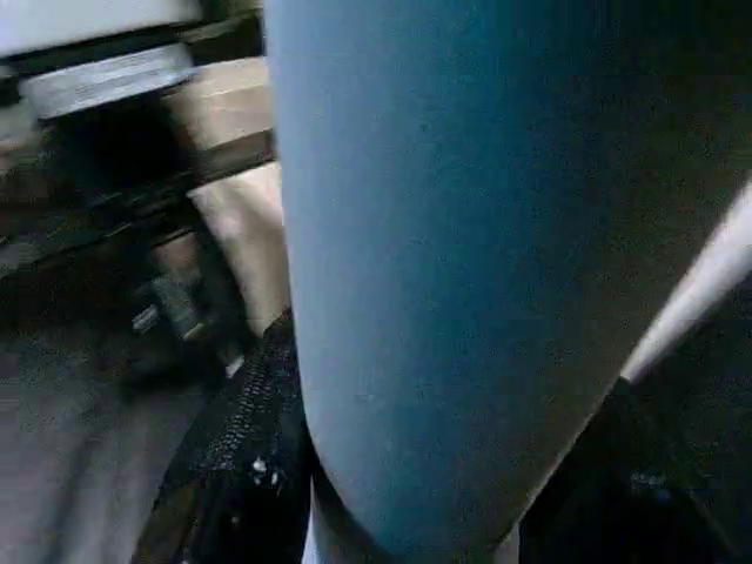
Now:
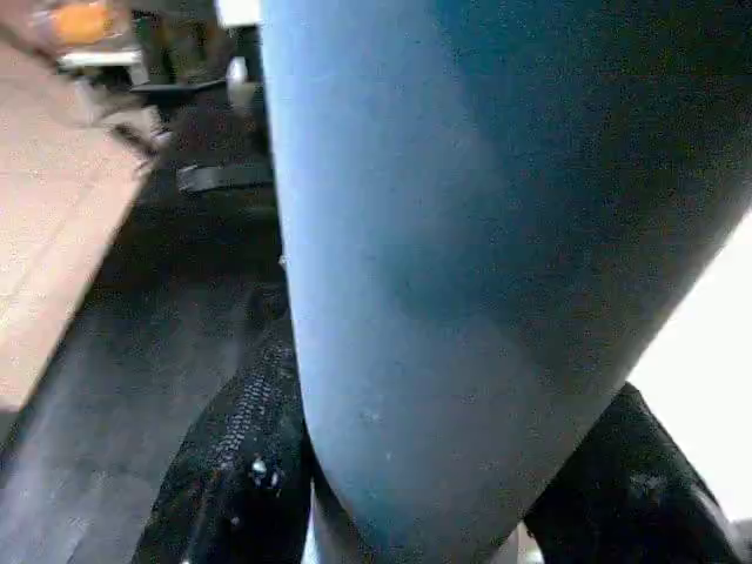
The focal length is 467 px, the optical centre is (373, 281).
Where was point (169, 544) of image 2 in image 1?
on the gripper
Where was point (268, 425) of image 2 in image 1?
on the gripper
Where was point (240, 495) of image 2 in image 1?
on the gripper
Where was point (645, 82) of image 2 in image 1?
on the gripper
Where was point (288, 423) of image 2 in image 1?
on the gripper
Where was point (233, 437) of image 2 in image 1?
on the gripper
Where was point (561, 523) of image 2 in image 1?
on the gripper
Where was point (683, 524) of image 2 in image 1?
on the gripper
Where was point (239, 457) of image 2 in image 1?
on the gripper
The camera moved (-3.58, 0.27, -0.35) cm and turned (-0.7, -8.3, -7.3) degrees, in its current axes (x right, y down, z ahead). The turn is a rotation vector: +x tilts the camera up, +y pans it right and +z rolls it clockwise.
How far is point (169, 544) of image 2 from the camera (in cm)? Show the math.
Match in image 1: it moves with the camera, so can't triangulate
Estimated depth ≈ 5.6 cm
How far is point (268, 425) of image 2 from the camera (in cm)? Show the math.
Match in image 1: it moves with the camera, so can't triangulate
Estimated depth ≈ 7.0 cm
